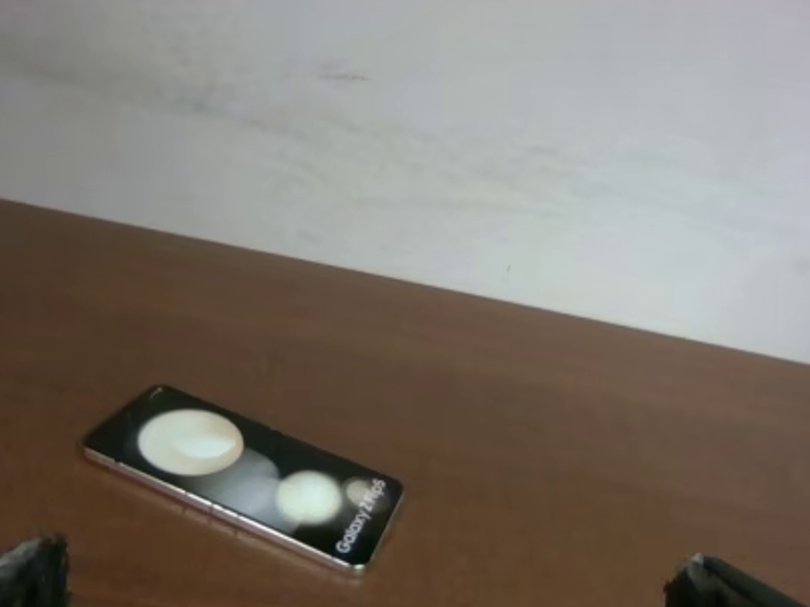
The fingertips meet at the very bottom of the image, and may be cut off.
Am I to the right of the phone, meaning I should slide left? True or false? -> True.
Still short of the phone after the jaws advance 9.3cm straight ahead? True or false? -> True.
